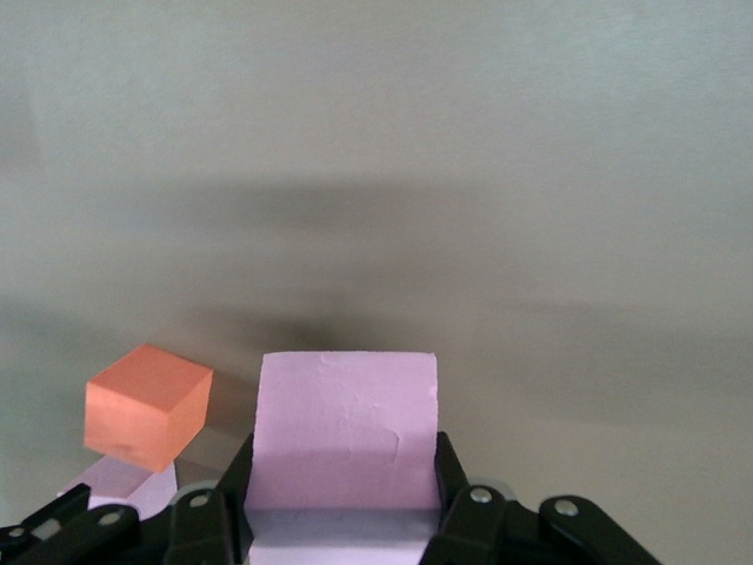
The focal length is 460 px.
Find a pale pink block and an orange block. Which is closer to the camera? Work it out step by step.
Pale pink block: pixel (346, 430), depth ≈ 14.1 cm
Orange block: pixel (147, 400), depth ≈ 30.6 cm
Comparison: 14.1 < 30.6
Closer to the camera: pale pink block
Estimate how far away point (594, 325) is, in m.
0.285
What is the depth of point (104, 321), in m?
0.361
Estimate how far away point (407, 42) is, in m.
0.252
